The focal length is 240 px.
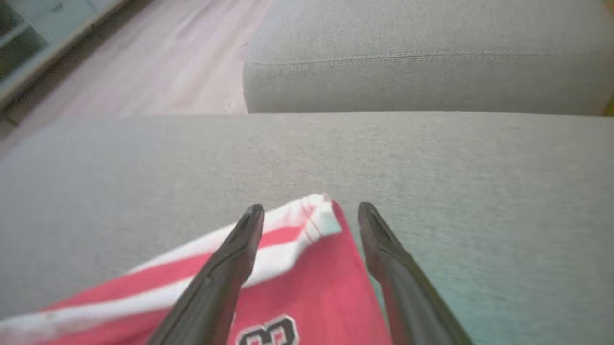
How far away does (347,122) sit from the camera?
0.212 meters

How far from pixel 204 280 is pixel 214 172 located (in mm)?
158

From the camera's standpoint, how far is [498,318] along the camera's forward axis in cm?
11.1

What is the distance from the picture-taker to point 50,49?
142.5cm

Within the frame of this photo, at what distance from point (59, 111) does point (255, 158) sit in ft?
6.185

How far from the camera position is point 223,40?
4.164ft

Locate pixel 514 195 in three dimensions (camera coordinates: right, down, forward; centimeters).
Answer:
(12.8, 0.2, 14.2)

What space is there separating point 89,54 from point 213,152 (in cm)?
244.4

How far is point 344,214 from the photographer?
0.517 ft

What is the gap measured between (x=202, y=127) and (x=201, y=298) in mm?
234

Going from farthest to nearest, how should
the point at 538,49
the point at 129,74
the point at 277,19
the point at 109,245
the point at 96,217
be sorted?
the point at 129,74 → the point at 277,19 → the point at 538,49 → the point at 96,217 → the point at 109,245

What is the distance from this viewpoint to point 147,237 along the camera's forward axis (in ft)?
0.608

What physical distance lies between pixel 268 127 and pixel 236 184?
0.232 feet

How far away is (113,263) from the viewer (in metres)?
0.179

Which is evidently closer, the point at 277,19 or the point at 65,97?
the point at 277,19

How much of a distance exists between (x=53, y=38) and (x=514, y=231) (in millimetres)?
2433

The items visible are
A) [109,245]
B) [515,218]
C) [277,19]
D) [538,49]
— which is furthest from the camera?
[277,19]

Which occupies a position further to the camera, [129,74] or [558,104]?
[129,74]

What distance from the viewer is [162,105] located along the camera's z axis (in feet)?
3.504

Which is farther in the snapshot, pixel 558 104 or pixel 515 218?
pixel 558 104

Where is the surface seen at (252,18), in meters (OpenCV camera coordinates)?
(-0.314, -0.992, 1.328)

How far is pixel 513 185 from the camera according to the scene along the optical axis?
0.146m

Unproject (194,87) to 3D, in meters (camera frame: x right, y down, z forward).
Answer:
(-0.522, -0.480, 1.076)
